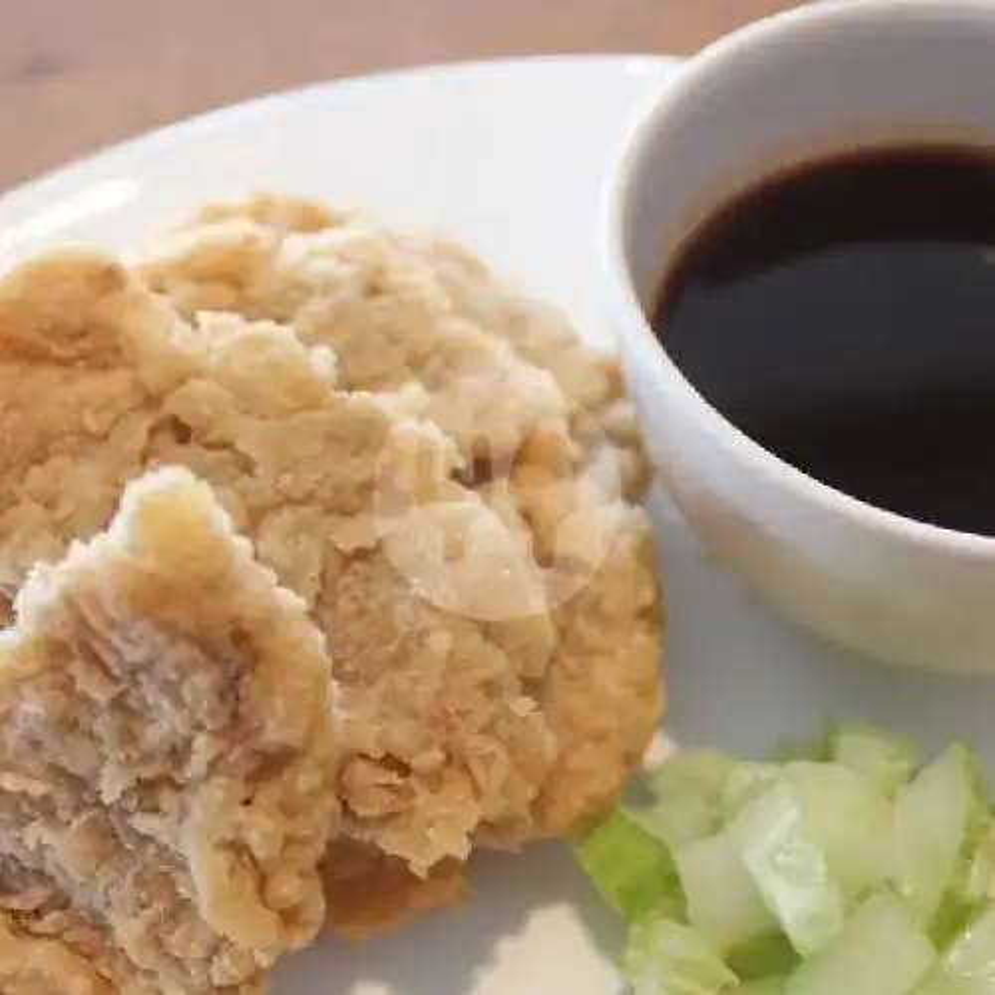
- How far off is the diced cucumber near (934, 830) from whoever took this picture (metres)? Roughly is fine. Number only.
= 0.32
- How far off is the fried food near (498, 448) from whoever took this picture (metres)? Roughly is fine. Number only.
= 0.33
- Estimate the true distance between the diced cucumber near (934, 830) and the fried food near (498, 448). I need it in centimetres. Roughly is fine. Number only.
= 7
